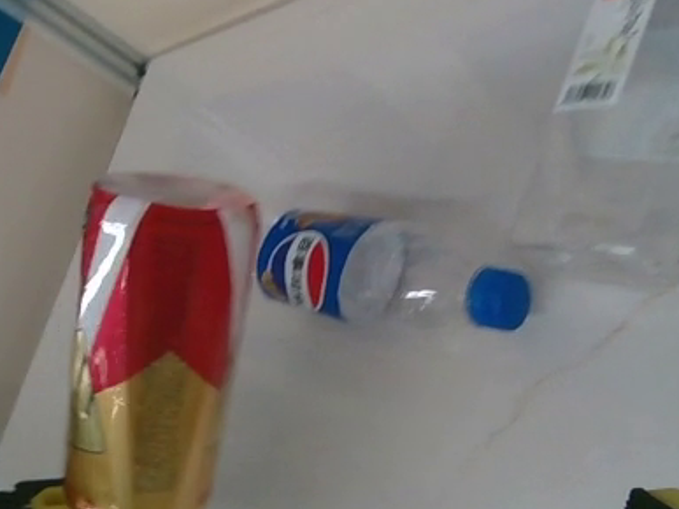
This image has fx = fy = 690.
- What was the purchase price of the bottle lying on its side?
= The photo does not show its price.
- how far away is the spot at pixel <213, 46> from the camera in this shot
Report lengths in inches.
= 28.9
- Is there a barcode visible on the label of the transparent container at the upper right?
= Yes, there is.
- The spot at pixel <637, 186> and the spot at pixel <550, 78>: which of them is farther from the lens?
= spot at pixel <550, 78>
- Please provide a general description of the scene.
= Several drink containers are seen on or above a pale surface with a faint brownish vein. A container with a red and gold wrapper is in the foreground, a clear bottle with a blue label lies behind it, and part of another transparent container is visible at the upper right. Small black and yellow parts appear at the lower corners.
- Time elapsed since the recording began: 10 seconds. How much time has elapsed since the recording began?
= 10 seconds.
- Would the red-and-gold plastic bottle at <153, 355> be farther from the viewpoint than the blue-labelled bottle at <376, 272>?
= no
